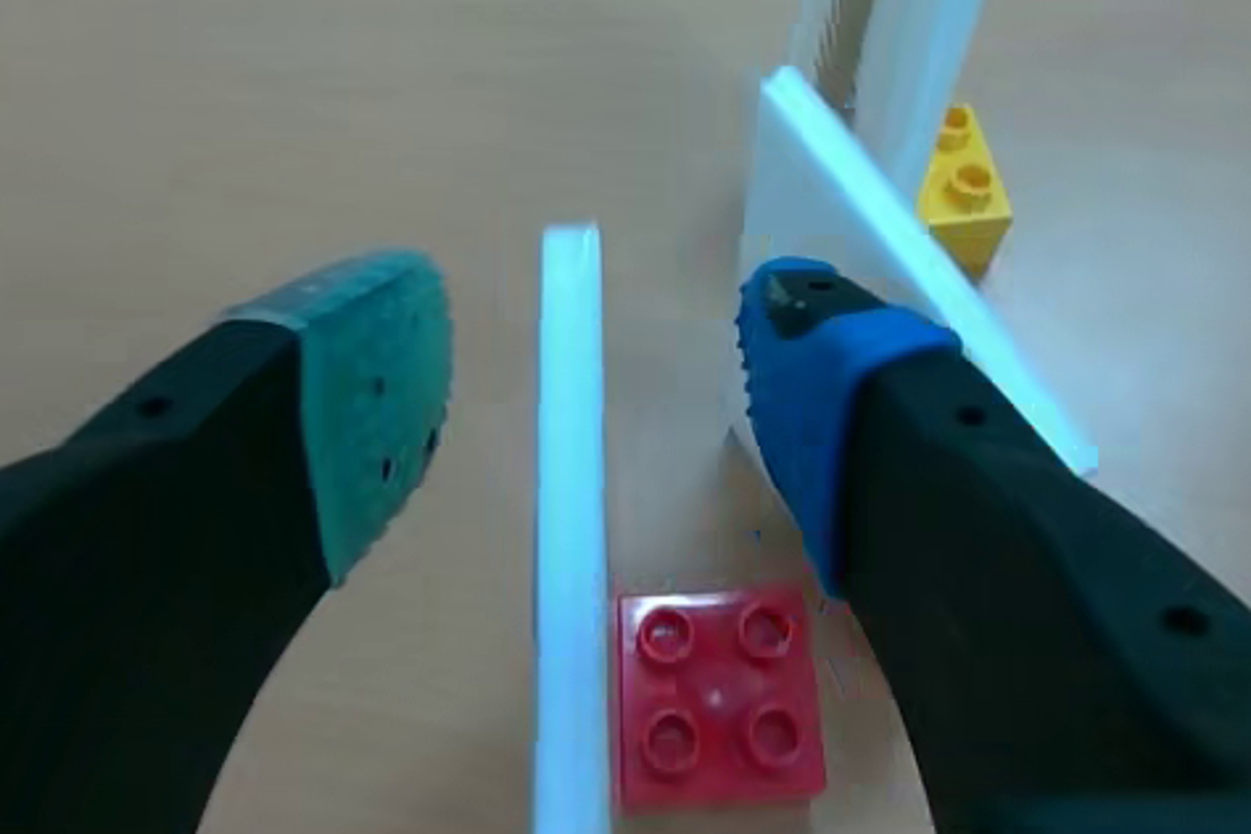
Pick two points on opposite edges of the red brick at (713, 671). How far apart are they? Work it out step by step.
Real span: about 3.4 cm
Edges: (708, 593), (722, 807)
Apparent span = sqrt((722 - 708)^2 + (807 - 593)^2) = 214 px
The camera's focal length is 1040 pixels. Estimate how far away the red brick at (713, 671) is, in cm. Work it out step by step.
Distance = focal length * real span / apparent span = 1040 * 3.4 / 214 = 16.5 cm
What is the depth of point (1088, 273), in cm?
24.2
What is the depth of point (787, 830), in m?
0.185
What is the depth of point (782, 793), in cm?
17.2
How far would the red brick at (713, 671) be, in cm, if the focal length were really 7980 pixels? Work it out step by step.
Distance = focal length * real span / apparent span = 7980 * 3.4 / 214 = 126.8 cm
